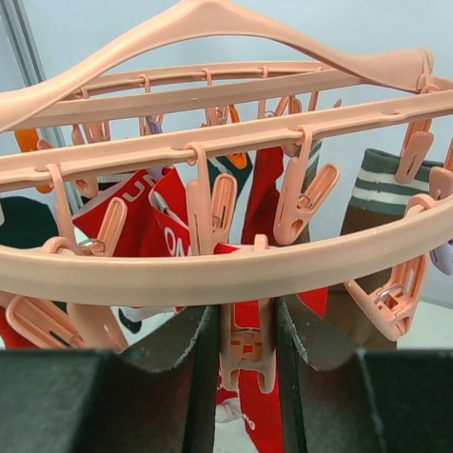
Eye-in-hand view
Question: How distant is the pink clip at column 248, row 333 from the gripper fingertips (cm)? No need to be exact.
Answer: Looks like 2 centimetres.

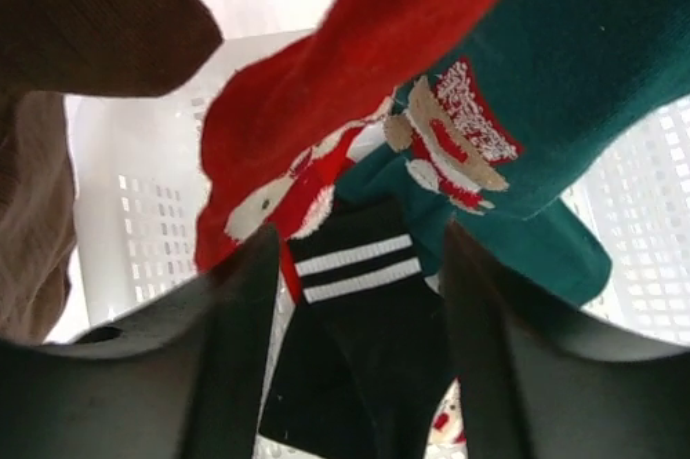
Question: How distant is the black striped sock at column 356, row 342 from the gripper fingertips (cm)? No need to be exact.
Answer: Looks like 15 centimetres.

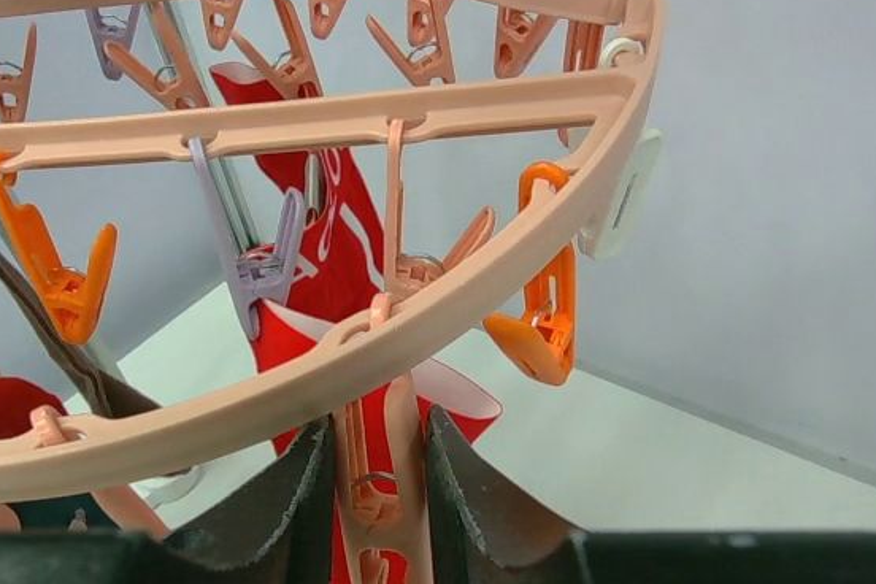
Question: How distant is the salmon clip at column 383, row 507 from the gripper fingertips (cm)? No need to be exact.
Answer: Looks like 2 centimetres.

